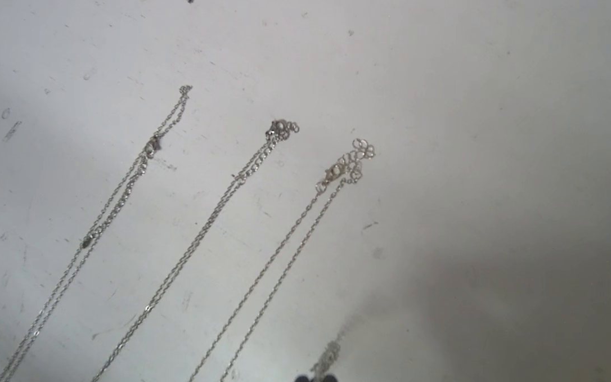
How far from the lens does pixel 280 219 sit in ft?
0.555

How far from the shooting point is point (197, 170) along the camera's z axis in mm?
179

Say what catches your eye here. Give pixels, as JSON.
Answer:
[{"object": "thin silver necklace", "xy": [327, 360]}]

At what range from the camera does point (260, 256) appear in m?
0.166

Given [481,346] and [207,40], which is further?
[207,40]

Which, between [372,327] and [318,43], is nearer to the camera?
[372,327]

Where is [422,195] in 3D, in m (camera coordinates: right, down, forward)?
(0.051, 0.002, 0.164)

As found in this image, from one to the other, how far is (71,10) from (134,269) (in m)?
0.140

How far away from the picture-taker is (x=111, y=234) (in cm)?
17.7

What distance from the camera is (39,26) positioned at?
0.685ft

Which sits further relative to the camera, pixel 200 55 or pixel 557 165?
pixel 200 55

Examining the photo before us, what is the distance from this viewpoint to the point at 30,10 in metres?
0.212

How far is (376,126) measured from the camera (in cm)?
17.3

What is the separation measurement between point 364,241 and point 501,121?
0.261 ft

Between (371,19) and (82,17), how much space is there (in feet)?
0.510

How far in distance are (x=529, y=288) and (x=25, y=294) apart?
217 millimetres

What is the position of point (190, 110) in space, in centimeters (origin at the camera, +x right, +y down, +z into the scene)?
(-5.6, -3.7, 18.6)

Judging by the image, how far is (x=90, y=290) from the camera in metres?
0.172
